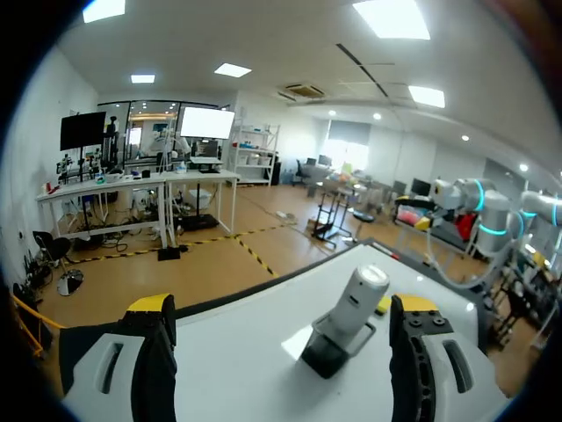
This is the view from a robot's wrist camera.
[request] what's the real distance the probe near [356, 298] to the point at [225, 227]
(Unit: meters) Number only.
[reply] 2.28
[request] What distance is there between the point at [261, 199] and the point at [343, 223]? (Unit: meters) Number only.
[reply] 1.75
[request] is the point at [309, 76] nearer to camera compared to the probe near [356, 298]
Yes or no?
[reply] no
